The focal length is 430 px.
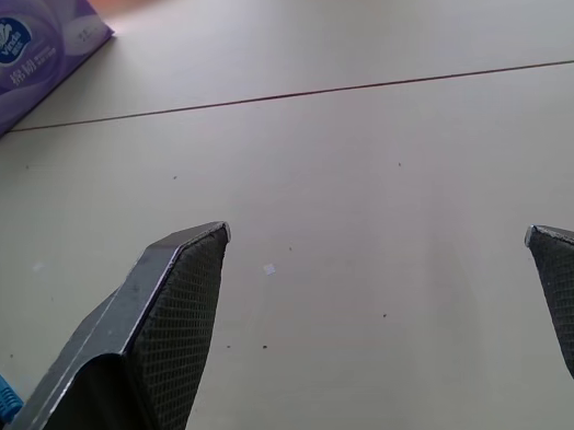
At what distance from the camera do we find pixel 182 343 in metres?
0.074

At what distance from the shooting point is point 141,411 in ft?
0.205

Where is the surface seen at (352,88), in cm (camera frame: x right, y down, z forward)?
(3.6, -7.0, 23.6)

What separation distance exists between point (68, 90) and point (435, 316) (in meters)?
0.281

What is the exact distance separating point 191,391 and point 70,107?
270 mm

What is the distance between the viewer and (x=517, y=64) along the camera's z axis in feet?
0.706

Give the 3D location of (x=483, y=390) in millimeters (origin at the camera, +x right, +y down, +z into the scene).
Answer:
(64, 57, 137)

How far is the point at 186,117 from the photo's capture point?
0.256m

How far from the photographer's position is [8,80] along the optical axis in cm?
29.5

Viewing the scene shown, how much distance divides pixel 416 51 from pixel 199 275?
20.4 centimetres

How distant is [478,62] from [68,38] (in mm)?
278

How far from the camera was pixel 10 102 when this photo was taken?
29.9cm

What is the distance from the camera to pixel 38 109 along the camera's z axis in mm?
300

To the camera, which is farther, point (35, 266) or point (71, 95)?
point (71, 95)

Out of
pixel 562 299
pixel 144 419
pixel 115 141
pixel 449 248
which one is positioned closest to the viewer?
pixel 144 419

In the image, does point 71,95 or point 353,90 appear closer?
point 353,90

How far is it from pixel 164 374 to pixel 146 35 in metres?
0.303

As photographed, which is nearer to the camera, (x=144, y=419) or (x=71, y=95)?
(x=144, y=419)

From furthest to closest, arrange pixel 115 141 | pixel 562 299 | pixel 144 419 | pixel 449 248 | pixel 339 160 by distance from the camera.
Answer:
pixel 115 141 → pixel 339 160 → pixel 449 248 → pixel 562 299 → pixel 144 419

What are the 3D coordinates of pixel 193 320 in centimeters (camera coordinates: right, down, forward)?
(-1.7, 1.9, 7.9)

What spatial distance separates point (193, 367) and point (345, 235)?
11.8 cm

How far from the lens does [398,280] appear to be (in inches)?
6.69

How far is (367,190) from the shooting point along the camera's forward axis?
0.646 feet
